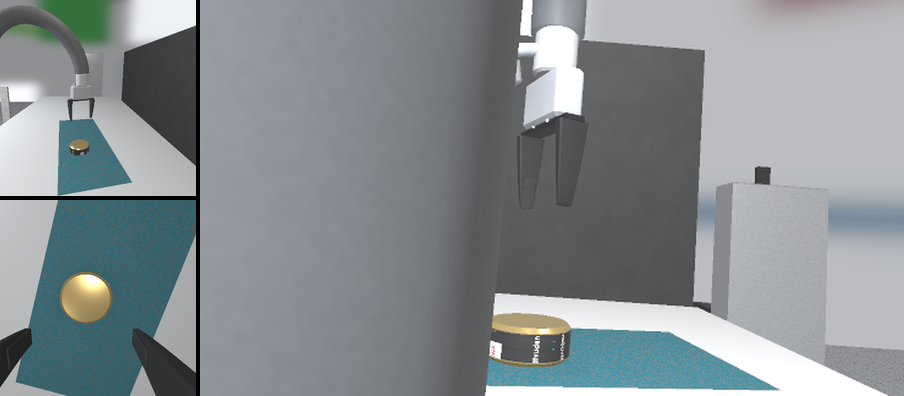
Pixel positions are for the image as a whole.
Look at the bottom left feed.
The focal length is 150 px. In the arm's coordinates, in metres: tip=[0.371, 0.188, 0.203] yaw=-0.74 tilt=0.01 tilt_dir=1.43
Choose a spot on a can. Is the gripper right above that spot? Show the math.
Can: at (86, 297)
Spot straight below the gripper: (88, 304)
Offset right in the picture ≈ -0.004 m
Offset up in the picture ≈ 0.010 m
Picture right, in the arm's axes = (cos(yaw), sin(yaw)) = (cos(-0.74), sin(-0.74)) = (0.738, -0.674)
Picture up, in the arm's axes = (-sin(yaw), cos(yaw)) = (0.674, 0.738)
Move = offset right × picture right + offset up × picture up = -0.004 × (0.738, -0.674) + 0.010 × (0.674, 0.738) = (0.004, 0.010) m
New position = tip + move = (0.371, 0.188) + (0.004, 0.010) = (0.375, 0.198) m
Distance to move = √(0.004² + 0.010²) = 0.011 m
Lined up (within 0.02 m)? 0.011 < 0.02, so yes
